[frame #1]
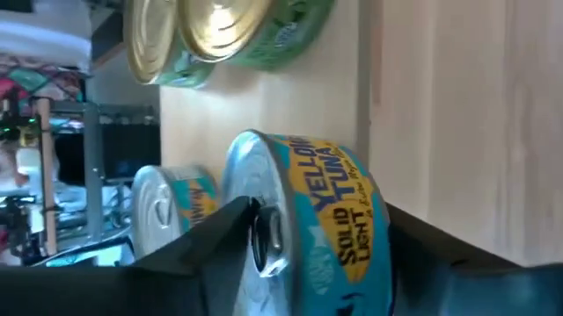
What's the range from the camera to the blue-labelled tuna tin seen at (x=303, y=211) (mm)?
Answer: 73
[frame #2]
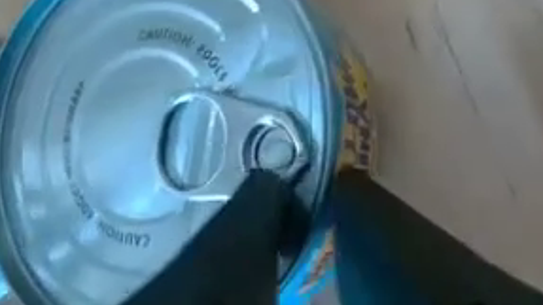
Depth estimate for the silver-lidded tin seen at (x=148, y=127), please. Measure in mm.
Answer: 111
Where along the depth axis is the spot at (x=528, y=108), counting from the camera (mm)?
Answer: 101
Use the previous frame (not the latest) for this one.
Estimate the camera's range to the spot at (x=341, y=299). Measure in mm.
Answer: 72
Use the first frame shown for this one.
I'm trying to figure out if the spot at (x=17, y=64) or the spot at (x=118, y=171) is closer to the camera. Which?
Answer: spot at (x=118, y=171)
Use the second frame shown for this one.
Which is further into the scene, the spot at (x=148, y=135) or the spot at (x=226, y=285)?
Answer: spot at (x=148, y=135)
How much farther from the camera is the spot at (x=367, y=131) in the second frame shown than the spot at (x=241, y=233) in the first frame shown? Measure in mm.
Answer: 25
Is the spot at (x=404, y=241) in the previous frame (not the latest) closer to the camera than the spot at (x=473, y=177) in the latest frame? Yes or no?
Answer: Yes
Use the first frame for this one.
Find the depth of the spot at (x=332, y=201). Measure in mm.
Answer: 76
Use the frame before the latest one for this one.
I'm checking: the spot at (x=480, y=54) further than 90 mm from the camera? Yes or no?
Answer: Yes
